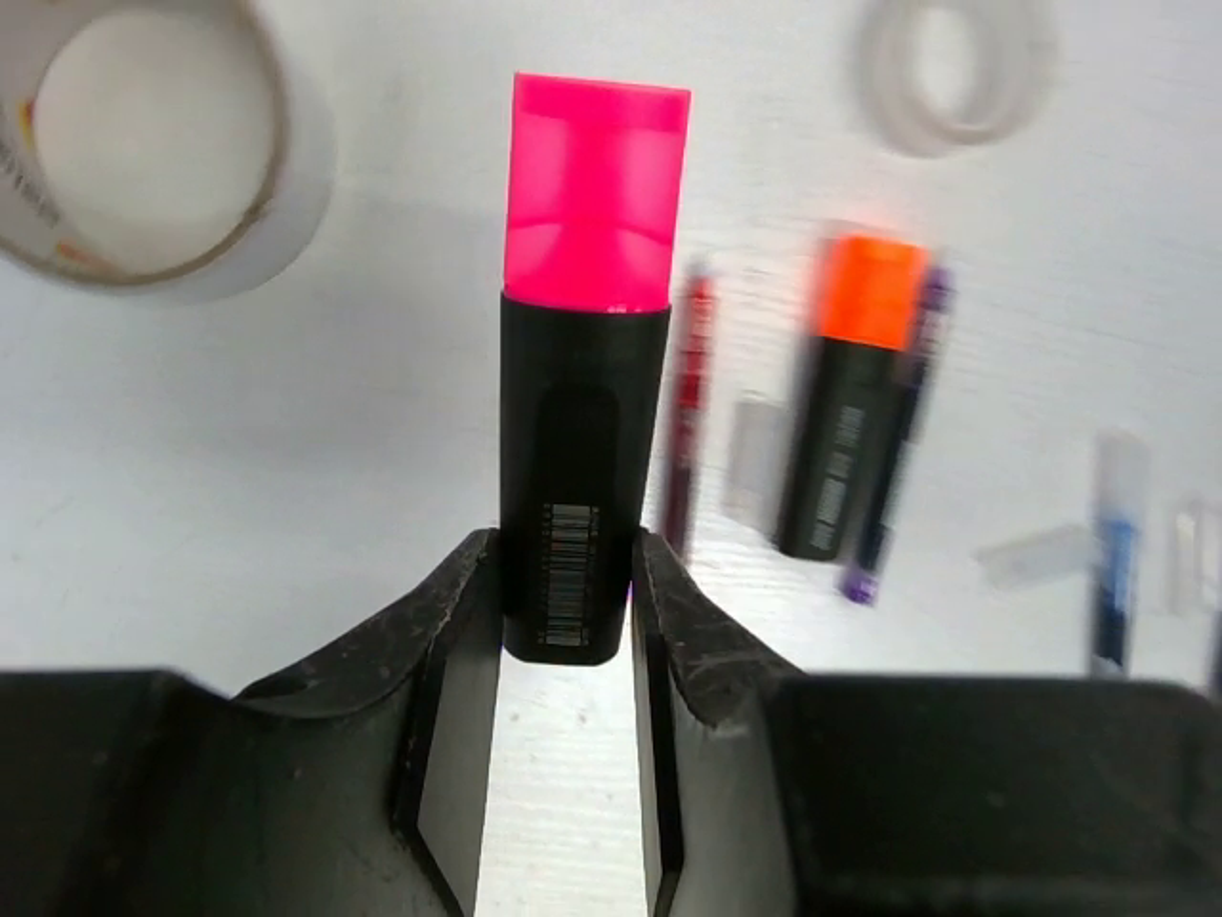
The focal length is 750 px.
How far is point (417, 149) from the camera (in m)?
0.22
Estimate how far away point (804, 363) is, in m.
0.25
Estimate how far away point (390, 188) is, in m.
0.22
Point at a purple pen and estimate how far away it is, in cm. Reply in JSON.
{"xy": [860, 583], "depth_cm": 26.0}
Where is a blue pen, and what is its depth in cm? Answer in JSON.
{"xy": [1121, 453], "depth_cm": 27.1}
